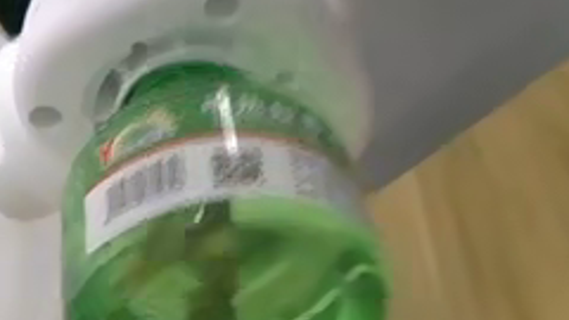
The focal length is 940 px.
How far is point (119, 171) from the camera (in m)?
0.11
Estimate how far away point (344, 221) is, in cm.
10.7
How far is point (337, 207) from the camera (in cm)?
10.7
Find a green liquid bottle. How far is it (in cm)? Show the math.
Location: (183, 190)
Edge pixels: (65, 243), (376, 234)
Apparent size = √((376 − 65)² + (243 − 234)²) = 311 px
True size ≈ 3.7 cm
Depth = focal length × true size ÷ apparent size = 940 × 3.7 ÷ 311 = 11.2 cm
